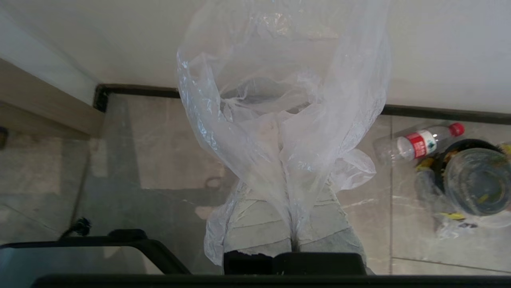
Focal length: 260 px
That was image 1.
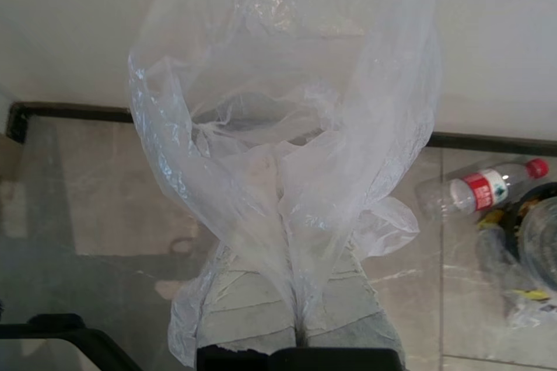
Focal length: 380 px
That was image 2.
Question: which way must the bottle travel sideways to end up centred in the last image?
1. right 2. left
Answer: 2

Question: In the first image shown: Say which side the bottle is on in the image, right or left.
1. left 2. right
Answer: 2

